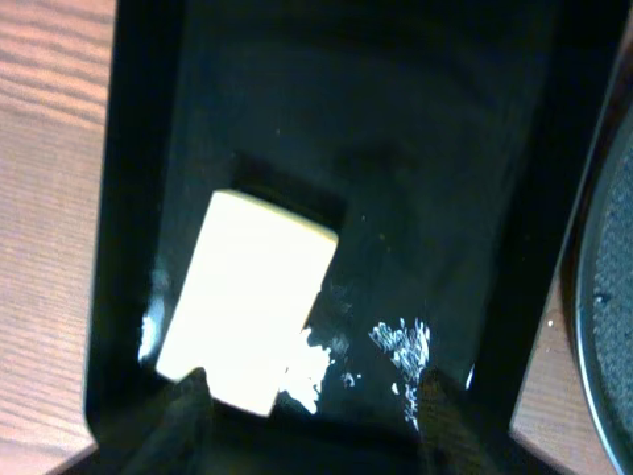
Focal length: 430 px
Say the depth of point (269, 102).
=> About 206 mm
Say the depth of point (24, 268).
=> About 234 mm
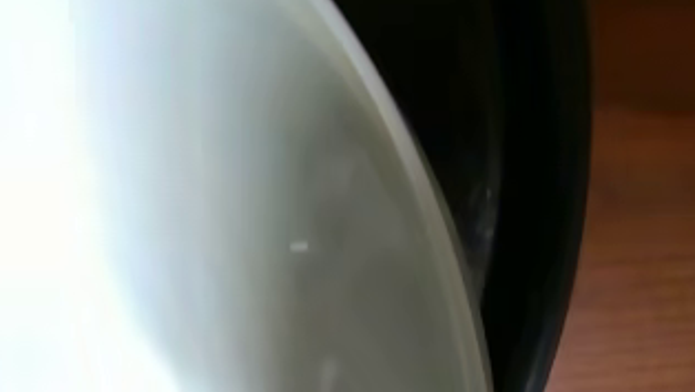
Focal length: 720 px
Say the depth of point (83, 273).
=> About 132 mm
Say the depth of point (271, 328).
=> About 116 mm
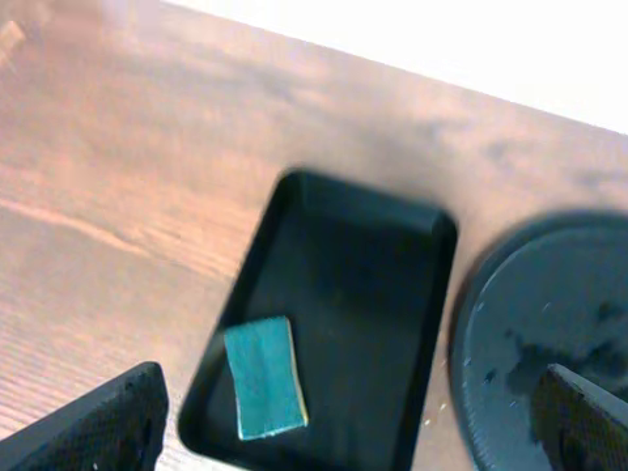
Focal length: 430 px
Say the depth of point (285, 131).
=> About 506 mm
Say the depth of point (85, 143).
=> About 502 mm
